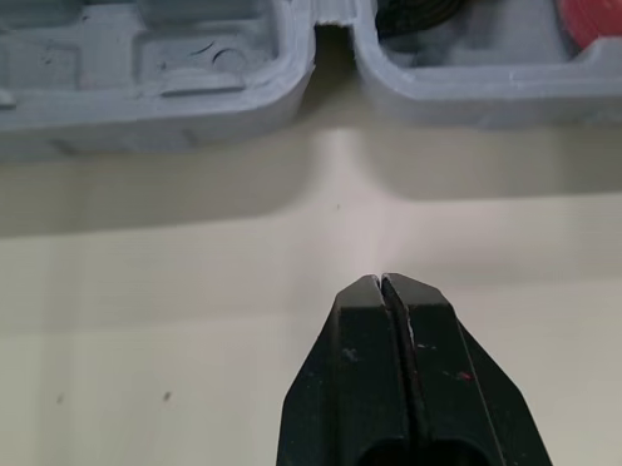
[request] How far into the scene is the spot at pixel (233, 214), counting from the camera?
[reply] 11.5 cm
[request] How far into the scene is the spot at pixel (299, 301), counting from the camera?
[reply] 11.0 cm
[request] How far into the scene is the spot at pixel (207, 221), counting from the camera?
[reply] 11.5 cm
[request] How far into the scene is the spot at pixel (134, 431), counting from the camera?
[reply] 10.5 cm
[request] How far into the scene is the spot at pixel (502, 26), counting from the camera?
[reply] 12.2 cm
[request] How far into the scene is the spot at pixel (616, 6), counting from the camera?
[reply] 10.6 cm
